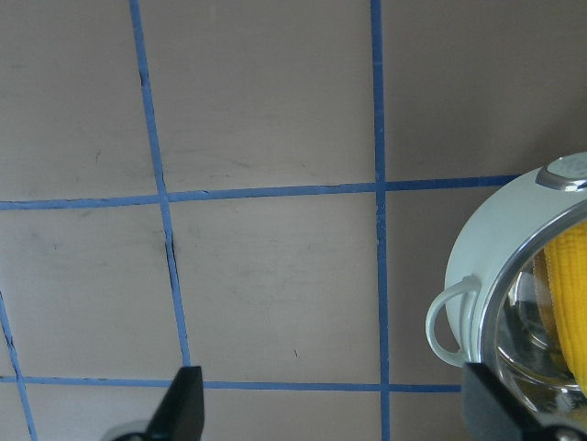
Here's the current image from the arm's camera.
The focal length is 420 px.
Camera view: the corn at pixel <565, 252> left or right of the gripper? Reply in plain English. Going by the photo, right.
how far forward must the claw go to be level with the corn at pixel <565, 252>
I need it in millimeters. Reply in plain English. 186 mm from the fingertips.
